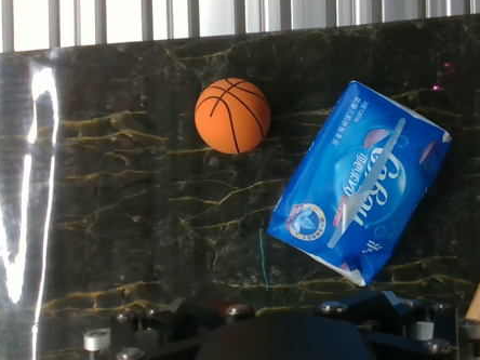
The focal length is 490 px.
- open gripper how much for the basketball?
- roughly 5.7 cm
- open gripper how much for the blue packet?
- roughly 9.3 cm
